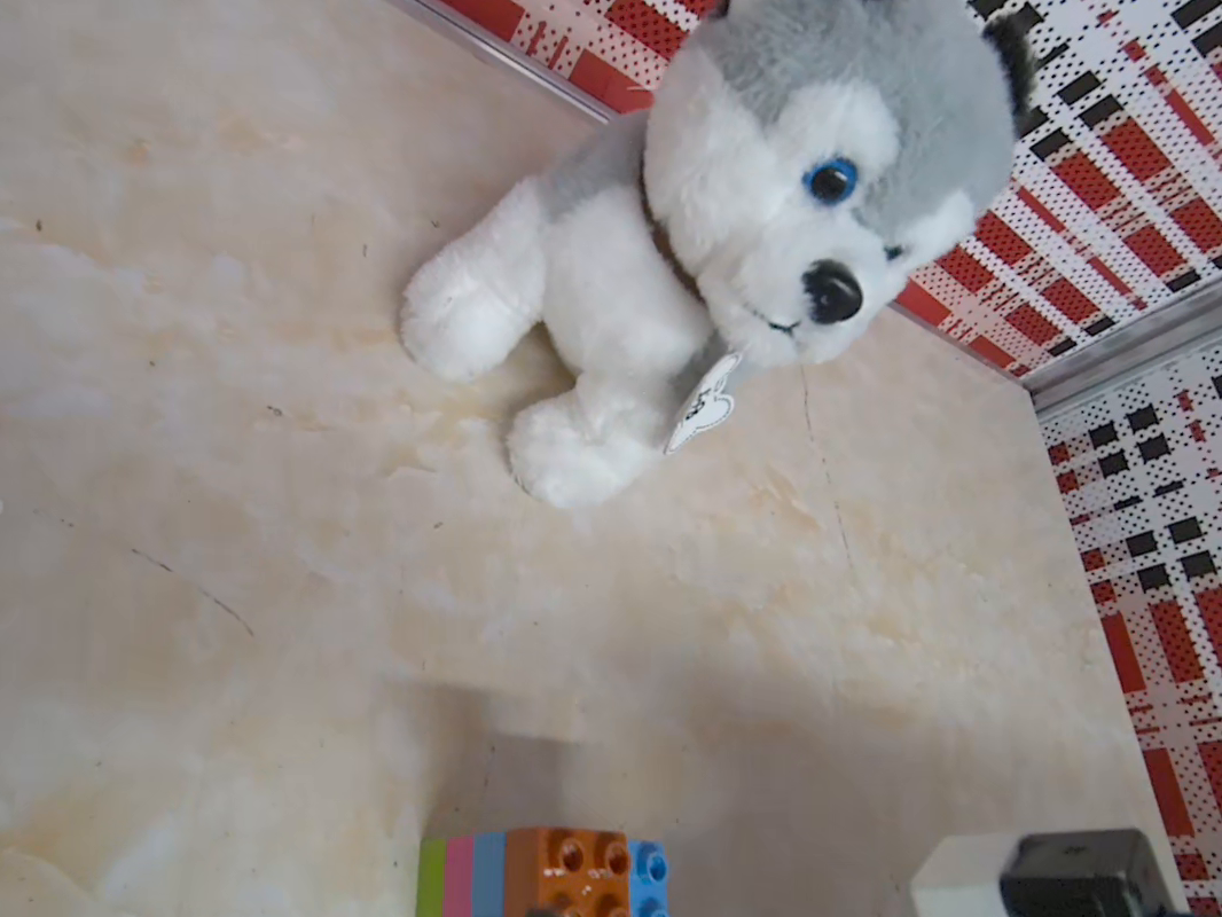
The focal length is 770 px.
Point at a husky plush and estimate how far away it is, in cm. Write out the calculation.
Pixel: (707, 250)
Edge pixels: (645, 112), (864, 322)
Size in pixels = √((864 − 645)² + (322 − 112)²) = 303 px
Physical size ≈ 9.6 cm
Distance from the camera = focal length × physical size / size in pixels = 770 × 9.6 / 303 = 24.4 cm
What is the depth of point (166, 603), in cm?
25.6
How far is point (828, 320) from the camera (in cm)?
24.7
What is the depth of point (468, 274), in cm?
33.0
